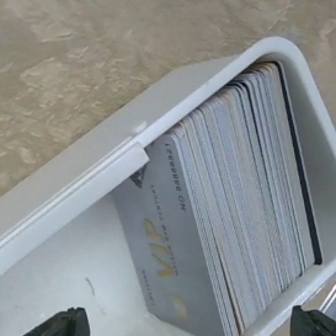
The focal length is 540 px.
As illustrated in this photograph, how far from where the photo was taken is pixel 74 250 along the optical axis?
22.5 centimetres

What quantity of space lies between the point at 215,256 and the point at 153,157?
0.139ft

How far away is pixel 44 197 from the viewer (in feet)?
0.59

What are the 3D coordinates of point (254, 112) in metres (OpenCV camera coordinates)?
(0.031, -0.020, 0.192)

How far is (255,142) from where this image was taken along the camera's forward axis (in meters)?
0.19

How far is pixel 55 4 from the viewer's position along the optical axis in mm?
210

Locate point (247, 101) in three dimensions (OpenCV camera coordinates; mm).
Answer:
(29, -23, 190)

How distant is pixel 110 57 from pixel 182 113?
0.06m

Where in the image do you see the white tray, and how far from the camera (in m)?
[22,219], 0.165 m

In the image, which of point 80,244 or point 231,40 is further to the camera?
point 231,40

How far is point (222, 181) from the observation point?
189mm

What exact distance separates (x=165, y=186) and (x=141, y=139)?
29 millimetres

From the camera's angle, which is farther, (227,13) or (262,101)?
(227,13)

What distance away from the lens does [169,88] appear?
0.680ft

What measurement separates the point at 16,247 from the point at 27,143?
68 mm

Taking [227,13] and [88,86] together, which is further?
[227,13]

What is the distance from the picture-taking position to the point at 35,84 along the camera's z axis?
21.1cm

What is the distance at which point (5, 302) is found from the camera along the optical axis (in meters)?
0.21
